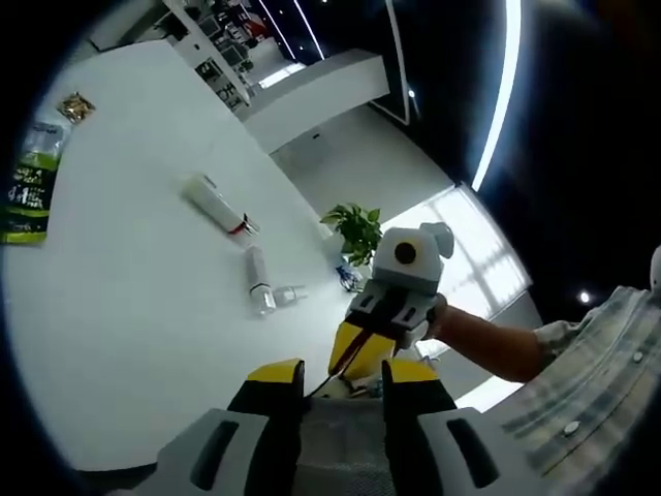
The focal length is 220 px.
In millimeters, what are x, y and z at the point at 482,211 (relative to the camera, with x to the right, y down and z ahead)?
(1911, -665, 2429)

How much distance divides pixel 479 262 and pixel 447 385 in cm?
151.9

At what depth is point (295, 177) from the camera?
124.95 inches

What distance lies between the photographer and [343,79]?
2.064 meters

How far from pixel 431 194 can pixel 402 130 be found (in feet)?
4.265

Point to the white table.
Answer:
[124, 341]

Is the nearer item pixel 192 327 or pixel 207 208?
pixel 192 327

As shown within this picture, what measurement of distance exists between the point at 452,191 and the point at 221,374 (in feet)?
10.232

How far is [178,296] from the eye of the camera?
180 mm

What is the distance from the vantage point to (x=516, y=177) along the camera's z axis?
1.674m

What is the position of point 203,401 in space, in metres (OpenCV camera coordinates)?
(-0.123, 0.127, 0.137)

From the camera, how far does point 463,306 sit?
2227mm

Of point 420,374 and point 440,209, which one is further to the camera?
point 440,209

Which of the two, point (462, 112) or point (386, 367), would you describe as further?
point (462, 112)

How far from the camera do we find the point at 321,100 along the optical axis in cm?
225.9

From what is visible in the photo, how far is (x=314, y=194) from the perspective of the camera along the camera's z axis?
118.72 inches

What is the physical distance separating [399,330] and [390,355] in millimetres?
25

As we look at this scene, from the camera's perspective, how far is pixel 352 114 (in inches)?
129.88
